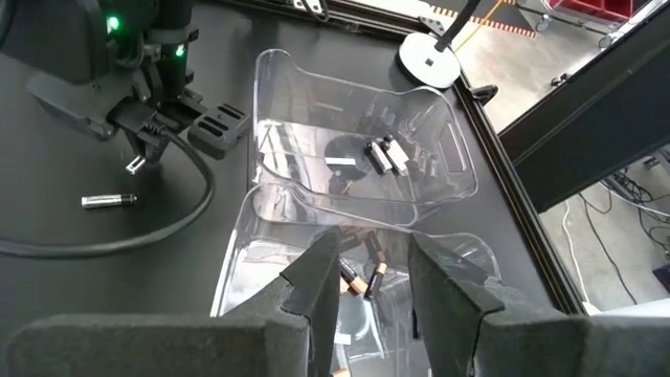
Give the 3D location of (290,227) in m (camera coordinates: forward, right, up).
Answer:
(0.351, -0.052, -0.039)

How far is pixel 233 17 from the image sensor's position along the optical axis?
544mm

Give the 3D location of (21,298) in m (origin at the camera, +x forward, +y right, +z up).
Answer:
(0.277, -0.266, -0.090)

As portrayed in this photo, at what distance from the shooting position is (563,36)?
11.046 ft

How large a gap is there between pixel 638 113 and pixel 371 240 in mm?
1251

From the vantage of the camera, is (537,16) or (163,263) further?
(537,16)

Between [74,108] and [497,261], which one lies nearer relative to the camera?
[74,108]

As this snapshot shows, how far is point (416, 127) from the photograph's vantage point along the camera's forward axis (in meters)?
0.491

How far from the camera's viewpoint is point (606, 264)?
1749mm

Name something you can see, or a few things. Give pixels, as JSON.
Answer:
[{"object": "black cable", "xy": [205, 201]}]

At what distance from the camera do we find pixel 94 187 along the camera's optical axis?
0.339m

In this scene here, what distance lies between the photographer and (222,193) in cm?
38.5

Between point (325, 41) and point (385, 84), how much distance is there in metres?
0.133

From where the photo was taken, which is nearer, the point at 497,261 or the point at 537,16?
the point at 497,261

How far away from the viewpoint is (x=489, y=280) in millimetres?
69

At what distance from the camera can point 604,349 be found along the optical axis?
0.109ft

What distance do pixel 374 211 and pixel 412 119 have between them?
0.537 feet

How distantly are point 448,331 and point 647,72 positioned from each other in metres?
1.387
